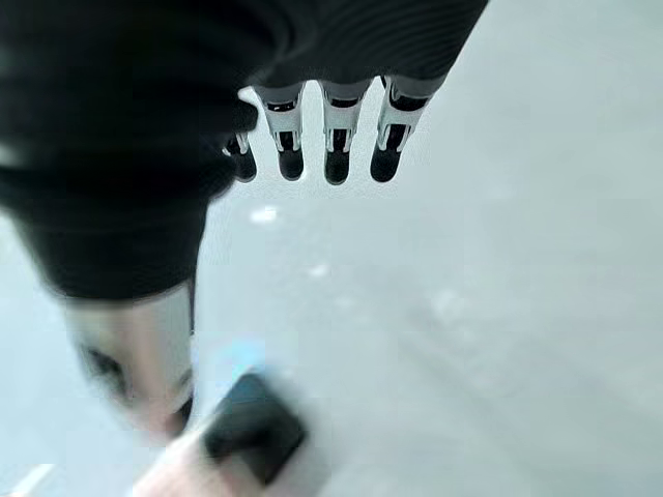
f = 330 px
Query: Which has the larger depth value, the surface at [339, 159] or the surface at [174, 240]?
(A) the surface at [339, 159]
(B) the surface at [174, 240]
Result: A
Query: Please tell me whether the surface at [368, 240] or the surface at [149, 309] is farther from the camera.
(A) the surface at [368, 240]
(B) the surface at [149, 309]
Result: A
Query: Report the depth value at the surface at [121, 370].
(A) 0.086 m
(B) 0.558 m
(C) 0.299 m
(D) 0.161 m
Result: A
Query: the surface at [439, 69] further than 0.06 m from cam
(A) Yes
(B) No
Result: A
